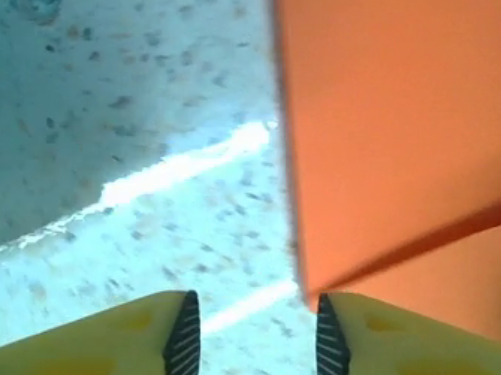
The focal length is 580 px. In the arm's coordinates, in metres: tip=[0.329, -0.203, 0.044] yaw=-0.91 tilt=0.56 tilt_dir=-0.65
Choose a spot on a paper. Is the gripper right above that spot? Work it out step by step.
Paper: at (444, 18)
Going straight down, the gripper lands at: (180, 232)
Gap right in the picture ≈ 0.067 m
Gap up in the picture ≈ 0.038 m
Picture right, in the arm's axes = (cos(yaw), sin(yaw)) = (cos(-0.91), sin(-0.91)) = (0.614, -0.790)
Picture up, in the arm's axes = (-sin(yaw), cos(yaw)) = (0.790, 0.614)
Move = gap right × picture right + gap up × picture up = 0.067 × (0.614, -0.790) + 0.038 × (0.790, 0.614) = (0.071, -0.030) m
Goal = tip + move = (0.329, -0.203) + (0.071, -0.030) = (0.400, -0.233) m
Length of the move = √(0.071² + (-0.030)²) = 0.077 m
Lined up (within 0.02 m)? 0.077 ≥ 0.02, so no
